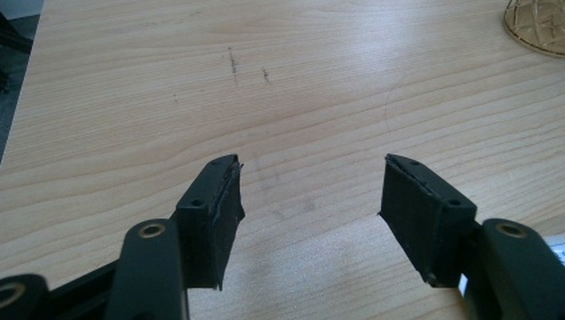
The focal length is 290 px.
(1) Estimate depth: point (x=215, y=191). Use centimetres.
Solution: 7.8 cm.
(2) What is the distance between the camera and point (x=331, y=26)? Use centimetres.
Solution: 23.1 cm.
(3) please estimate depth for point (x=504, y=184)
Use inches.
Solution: 6.1 in.
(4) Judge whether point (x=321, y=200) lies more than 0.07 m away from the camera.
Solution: Yes.
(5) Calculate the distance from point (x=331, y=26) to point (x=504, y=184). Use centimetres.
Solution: 16.4 cm.
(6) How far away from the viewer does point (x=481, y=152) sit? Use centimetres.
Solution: 16.6 cm.
